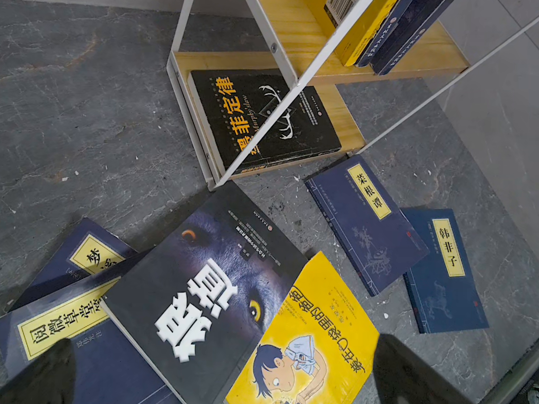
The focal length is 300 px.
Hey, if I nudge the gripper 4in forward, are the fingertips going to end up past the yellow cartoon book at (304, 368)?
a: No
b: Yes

a: No

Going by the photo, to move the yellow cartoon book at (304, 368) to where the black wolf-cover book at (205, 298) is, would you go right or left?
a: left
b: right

a: left

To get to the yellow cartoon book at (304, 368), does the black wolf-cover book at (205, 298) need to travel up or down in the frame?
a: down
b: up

a: down

